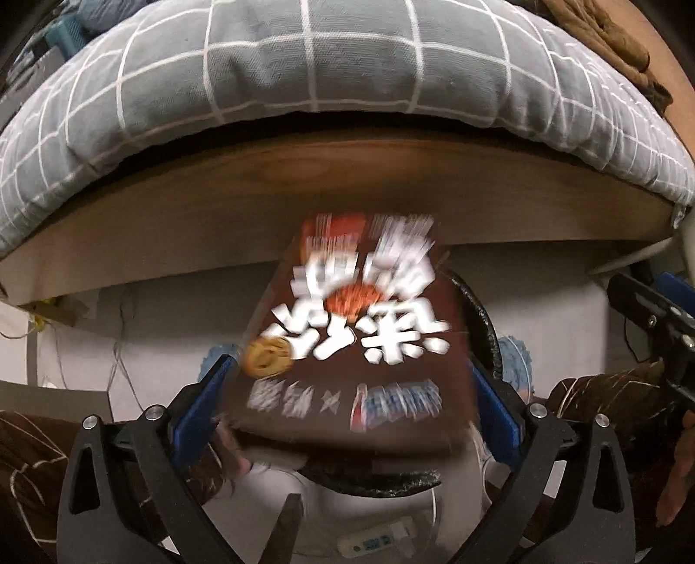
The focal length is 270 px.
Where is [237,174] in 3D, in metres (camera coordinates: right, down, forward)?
(-0.072, -0.075, 0.159)

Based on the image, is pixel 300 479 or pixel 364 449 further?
pixel 300 479

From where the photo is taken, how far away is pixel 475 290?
0.55 meters

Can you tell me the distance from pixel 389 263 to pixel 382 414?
57 mm

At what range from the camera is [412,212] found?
9.17 inches

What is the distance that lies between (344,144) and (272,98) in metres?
0.06

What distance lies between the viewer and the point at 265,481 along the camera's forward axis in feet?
1.43

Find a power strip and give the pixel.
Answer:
(374, 542)

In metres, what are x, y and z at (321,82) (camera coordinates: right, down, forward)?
(-0.010, -0.088, 0.092)

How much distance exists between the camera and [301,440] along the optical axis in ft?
0.22

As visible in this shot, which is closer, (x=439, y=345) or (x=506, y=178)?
(x=439, y=345)

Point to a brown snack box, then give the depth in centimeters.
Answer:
(352, 347), 8.5 centimeters

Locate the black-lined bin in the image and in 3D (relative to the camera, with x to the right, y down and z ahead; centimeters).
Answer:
(482, 321), at (15.9, 4.2, 27.8)

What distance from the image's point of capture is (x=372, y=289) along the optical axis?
0.10 metres

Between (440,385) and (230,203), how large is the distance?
18.9 cm

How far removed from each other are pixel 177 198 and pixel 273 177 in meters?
0.08

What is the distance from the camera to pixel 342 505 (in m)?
0.43

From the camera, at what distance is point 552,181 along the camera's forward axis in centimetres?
18.3

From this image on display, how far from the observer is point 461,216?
0.25 m

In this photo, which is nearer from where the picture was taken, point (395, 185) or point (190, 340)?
point (395, 185)
